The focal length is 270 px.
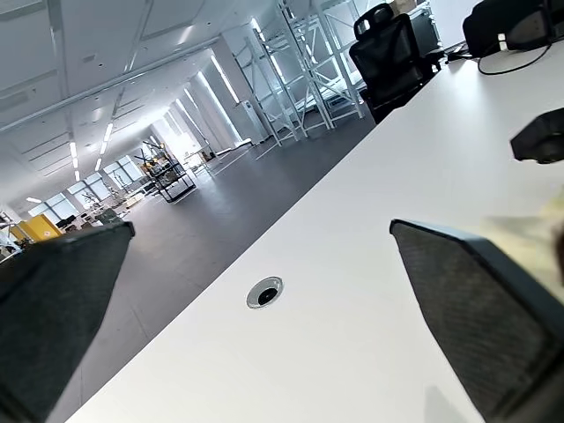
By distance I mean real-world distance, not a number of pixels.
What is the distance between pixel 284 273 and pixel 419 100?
88.0 cm

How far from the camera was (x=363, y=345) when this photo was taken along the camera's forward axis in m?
0.252

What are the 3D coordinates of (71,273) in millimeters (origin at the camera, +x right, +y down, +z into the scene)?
(-50, 12, 64)

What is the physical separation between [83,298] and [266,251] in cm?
47.0

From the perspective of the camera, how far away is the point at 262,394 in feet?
0.870

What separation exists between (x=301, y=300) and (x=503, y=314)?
1.060 feet

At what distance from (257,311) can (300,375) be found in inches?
5.46

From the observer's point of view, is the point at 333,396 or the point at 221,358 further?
the point at 221,358

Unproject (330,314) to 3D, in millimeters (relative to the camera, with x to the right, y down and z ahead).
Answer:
(60, 107, 310)

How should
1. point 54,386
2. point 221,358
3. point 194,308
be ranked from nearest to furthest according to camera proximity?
point 54,386 < point 221,358 < point 194,308

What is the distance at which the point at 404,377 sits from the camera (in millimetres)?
210

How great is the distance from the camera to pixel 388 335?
24.8 centimetres

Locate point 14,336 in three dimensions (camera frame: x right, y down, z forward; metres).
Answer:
(-0.048, 0.021, 0.048)

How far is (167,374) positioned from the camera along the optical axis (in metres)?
0.367

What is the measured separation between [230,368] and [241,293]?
5.63 inches

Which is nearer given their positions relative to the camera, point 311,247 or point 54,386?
point 54,386

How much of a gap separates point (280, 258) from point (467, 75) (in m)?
0.954

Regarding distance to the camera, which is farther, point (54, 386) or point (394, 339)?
point (394, 339)

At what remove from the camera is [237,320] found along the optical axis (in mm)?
394

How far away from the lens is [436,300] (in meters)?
0.070

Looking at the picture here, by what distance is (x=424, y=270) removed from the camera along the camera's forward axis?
0.247ft

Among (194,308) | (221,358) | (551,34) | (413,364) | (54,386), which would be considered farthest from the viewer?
(551,34)

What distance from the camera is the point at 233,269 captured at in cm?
54.0
